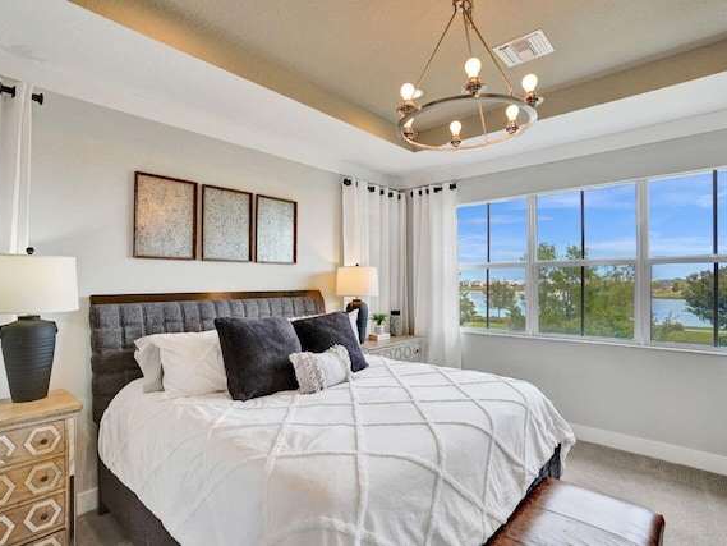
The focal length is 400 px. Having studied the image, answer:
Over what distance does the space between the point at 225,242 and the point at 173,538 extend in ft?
6.64

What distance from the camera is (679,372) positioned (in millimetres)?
3202

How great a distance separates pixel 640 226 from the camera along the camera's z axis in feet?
11.2

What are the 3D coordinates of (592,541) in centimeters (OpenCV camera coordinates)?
(80, 94, 142)

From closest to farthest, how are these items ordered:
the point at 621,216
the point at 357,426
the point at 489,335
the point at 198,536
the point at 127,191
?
the point at 198,536
the point at 357,426
the point at 127,191
the point at 621,216
the point at 489,335

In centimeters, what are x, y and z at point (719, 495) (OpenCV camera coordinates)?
(233, 145, 269)

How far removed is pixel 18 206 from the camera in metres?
2.08

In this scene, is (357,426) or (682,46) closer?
(357,426)

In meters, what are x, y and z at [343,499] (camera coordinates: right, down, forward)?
(-0.06, 0.65, 1.14)

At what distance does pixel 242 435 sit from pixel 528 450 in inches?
51.9

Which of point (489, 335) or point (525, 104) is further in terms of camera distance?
point (489, 335)

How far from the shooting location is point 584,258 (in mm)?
3729

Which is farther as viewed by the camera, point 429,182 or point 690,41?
point 429,182

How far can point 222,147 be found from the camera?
3.08 m

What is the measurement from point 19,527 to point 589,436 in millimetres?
3973

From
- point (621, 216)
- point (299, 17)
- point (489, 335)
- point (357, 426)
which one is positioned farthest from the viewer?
point (489, 335)

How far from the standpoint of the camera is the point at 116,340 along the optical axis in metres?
2.38

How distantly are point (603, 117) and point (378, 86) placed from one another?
68.1 inches

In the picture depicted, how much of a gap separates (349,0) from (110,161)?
1.75 metres

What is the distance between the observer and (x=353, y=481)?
1.20 meters

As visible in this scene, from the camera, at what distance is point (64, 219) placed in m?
2.29

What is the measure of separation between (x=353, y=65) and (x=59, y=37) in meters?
1.64

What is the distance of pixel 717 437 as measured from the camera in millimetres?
3034
